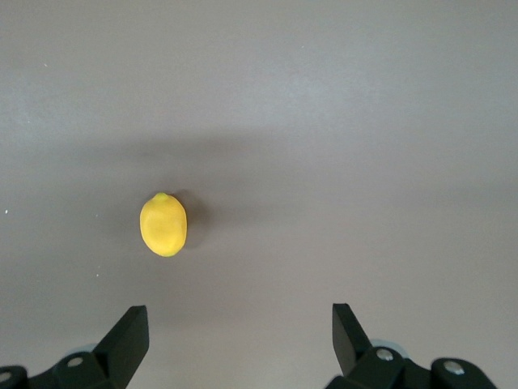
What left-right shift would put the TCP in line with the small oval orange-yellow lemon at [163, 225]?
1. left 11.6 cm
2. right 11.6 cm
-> 1. left 11.6 cm
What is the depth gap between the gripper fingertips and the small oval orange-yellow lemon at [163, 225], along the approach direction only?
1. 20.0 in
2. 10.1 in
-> 2. 10.1 in
